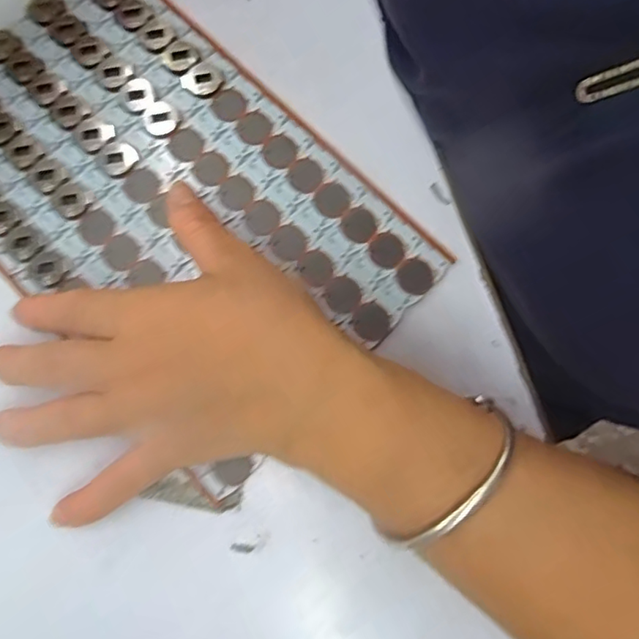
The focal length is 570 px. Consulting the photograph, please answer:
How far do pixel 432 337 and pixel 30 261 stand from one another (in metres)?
0.195

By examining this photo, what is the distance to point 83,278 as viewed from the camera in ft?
0.890

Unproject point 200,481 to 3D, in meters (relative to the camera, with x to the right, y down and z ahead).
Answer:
(-0.054, 0.073, 0.261)

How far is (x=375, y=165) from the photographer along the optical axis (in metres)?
0.286

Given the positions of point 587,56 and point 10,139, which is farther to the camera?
point 10,139

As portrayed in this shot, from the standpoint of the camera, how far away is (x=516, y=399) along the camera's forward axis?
26.9 cm

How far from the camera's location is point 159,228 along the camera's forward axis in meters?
0.275

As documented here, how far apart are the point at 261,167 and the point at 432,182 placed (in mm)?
85

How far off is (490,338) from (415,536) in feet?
0.336

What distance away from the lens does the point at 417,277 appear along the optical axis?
275 mm

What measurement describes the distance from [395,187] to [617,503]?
6.38 inches

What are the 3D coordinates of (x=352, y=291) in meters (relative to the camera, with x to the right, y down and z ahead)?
(0.016, -0.013, 0.273)

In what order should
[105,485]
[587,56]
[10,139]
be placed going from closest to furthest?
[587,56] < [105,485] < [10,139]

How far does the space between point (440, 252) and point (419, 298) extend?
25 mm

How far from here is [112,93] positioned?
0.920ft

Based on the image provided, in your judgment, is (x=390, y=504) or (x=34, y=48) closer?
(x=390, y=504)

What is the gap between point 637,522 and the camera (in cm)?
20.8

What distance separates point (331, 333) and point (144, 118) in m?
0.153

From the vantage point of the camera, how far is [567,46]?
0.641 ft

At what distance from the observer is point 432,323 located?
0.273 metres

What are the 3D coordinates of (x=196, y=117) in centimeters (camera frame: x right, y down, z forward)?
(-6.3, -10.3, 28.3)

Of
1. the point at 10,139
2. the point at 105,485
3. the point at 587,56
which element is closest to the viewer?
the point at 587,56

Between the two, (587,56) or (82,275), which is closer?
(587,56)
